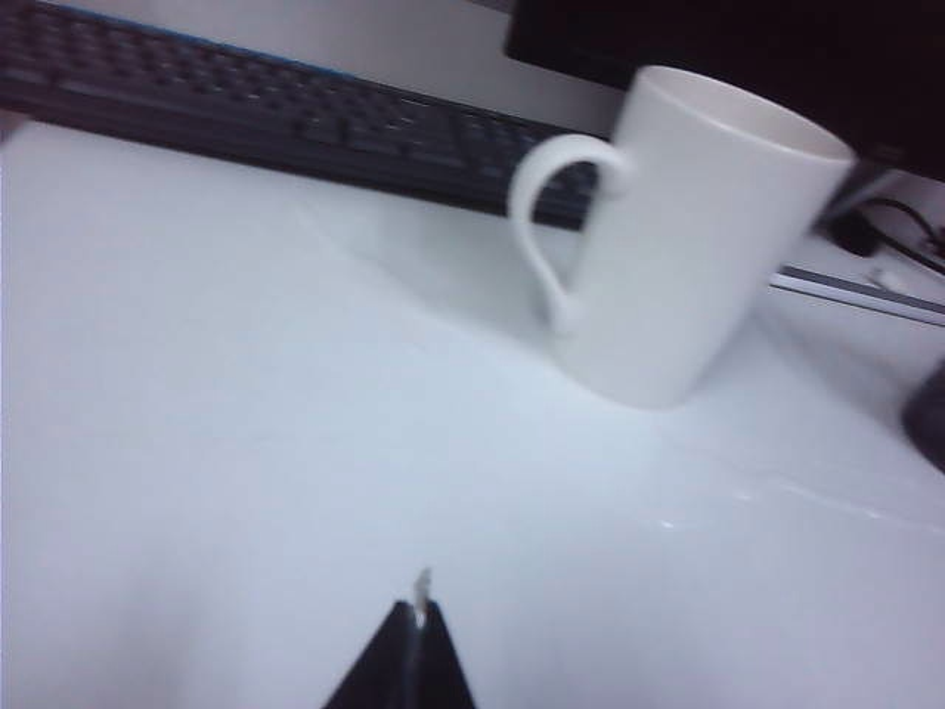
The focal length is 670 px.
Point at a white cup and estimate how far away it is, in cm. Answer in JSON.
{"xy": [716, 176], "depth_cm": 22.9}
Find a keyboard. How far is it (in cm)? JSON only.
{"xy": [83, 70], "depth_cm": 34.5}
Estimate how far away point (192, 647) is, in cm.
16.4
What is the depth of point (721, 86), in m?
0.283
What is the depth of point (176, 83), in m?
0.367
